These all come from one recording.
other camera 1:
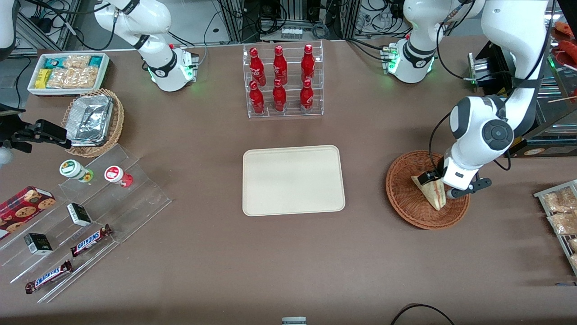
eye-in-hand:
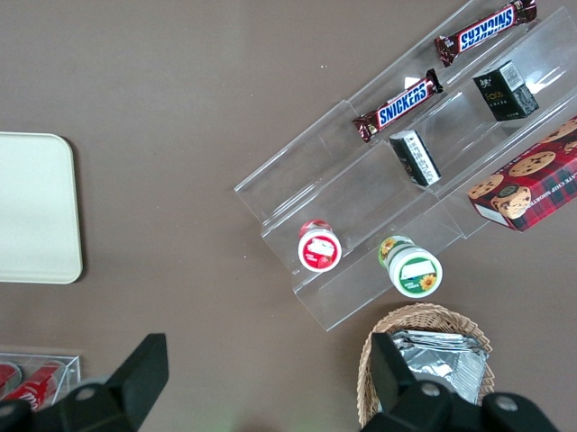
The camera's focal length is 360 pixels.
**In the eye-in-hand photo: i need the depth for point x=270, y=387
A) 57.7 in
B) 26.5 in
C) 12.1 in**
B

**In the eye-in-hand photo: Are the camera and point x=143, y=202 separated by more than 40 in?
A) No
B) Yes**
A

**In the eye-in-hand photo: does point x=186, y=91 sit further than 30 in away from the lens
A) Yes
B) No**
B

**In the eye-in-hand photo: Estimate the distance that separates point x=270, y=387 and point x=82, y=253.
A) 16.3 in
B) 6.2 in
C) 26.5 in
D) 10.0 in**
A

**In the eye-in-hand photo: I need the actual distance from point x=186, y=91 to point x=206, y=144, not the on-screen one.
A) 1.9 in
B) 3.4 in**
B

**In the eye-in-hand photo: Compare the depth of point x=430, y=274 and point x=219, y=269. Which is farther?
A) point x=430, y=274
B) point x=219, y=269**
B

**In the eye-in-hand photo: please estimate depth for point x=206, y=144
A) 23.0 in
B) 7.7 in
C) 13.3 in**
A

